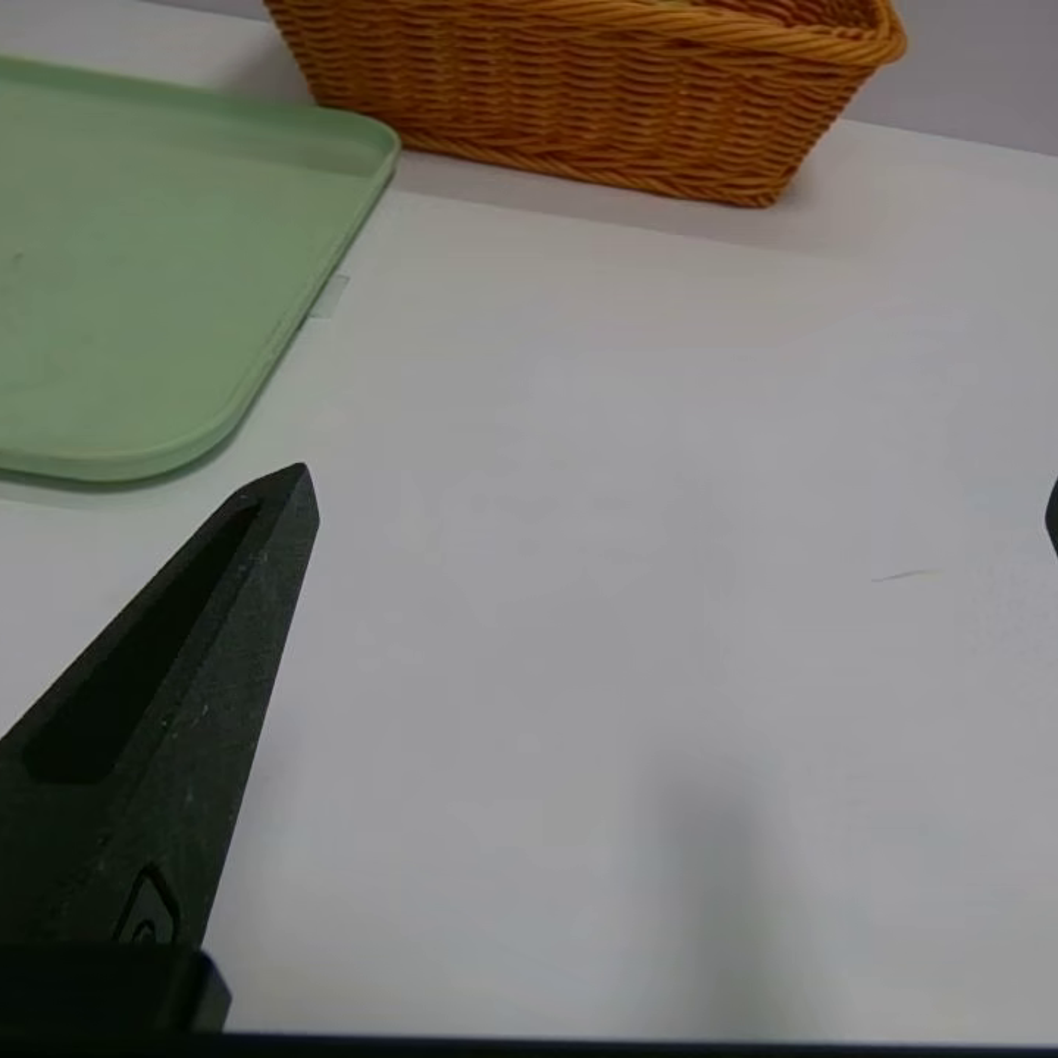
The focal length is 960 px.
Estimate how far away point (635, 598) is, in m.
0.251
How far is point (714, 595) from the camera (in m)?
0.257
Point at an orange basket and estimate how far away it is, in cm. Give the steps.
Location: (670, 97)
Endpoints: (321, 102), (845, 102)
Apparent span = 845 - 321 = 524 px
Actual span: about 23.9 cm
Distance = focal length * actual span / apparent span = 960 * 23.9 / 524 = 43.8 cm
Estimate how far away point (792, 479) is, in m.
0.301
